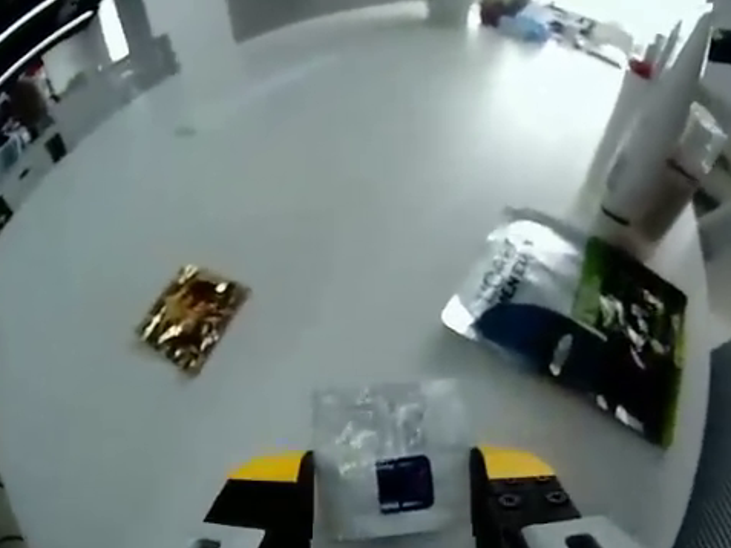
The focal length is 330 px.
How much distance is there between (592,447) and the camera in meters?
0.11

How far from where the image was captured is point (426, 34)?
593 mm

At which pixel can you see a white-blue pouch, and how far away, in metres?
(515,290), 0.167 metres

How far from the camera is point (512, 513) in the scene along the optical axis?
5.6cm

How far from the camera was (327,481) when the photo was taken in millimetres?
110

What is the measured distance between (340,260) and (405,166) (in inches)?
4.12

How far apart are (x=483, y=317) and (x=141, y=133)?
22.06 inches

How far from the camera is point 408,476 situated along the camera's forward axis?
0.11 metres

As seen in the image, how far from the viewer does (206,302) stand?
0.19 metres

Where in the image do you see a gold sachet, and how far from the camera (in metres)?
(193, 316), 0.180 metres

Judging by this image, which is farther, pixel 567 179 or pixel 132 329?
pixel 567 179

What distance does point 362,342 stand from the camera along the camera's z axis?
0.16 m

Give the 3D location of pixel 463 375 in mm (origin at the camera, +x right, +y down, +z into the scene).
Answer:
(47, 48, 145)

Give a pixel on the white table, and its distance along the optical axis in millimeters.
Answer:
(350, 166), 253 millimeters

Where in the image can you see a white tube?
[649, 133]

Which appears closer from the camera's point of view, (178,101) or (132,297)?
(132,297)

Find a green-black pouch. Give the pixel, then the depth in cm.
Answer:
[626, 339], 14.1 cm

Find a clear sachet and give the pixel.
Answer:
(380, 456)

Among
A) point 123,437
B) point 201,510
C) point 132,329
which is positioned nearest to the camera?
point 201,510

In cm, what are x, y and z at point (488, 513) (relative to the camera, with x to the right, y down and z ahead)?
(3.1, 5.9, 6.1)

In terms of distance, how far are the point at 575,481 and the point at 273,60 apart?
728mm

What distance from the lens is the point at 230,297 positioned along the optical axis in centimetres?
18.6
